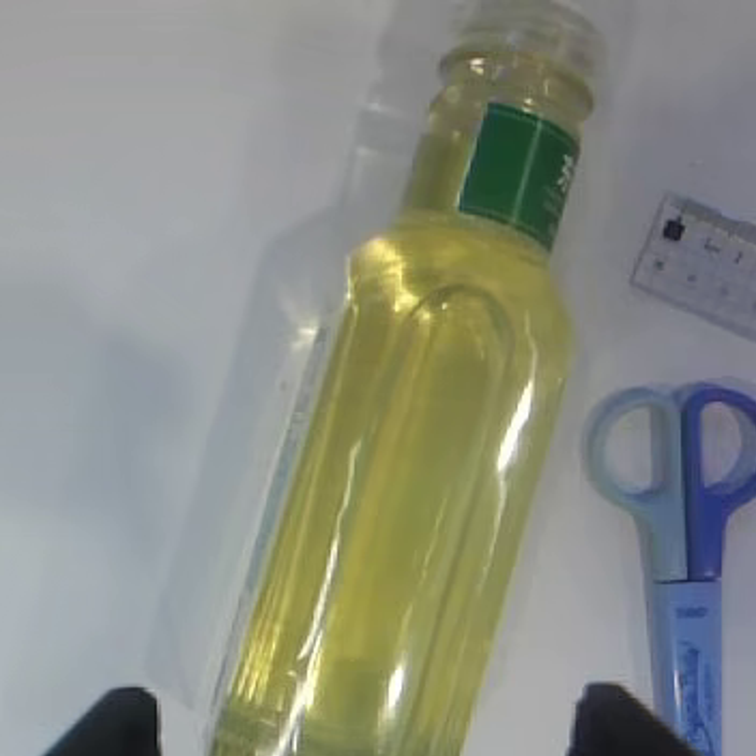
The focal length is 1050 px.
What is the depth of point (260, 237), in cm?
29.7
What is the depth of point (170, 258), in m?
0.295
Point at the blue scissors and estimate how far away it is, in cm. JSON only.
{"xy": [684, 514], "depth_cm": 30.1}
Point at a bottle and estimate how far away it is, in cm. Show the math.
Pixel: (383, 559)
Edge pixels: (321, 374), (551, 438)
Span in the image = sqrt((551 - 321)^2 + (438 - 374)^2) = 239 px
True span: about 5.8 cm
Depth = focal length * true span / span in the image = 1050 * 5.8 / 239 = 25.5 cm
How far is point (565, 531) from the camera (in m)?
0.305
